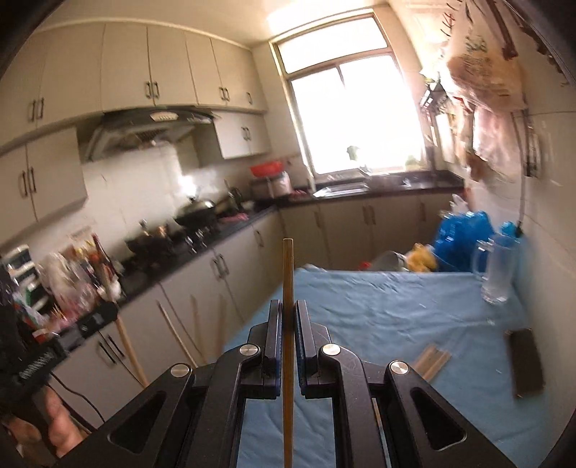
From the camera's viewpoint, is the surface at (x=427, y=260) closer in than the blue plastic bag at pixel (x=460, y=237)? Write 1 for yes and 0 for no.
0
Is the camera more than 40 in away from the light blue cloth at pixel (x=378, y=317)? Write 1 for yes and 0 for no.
0
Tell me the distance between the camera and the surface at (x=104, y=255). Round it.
32 in
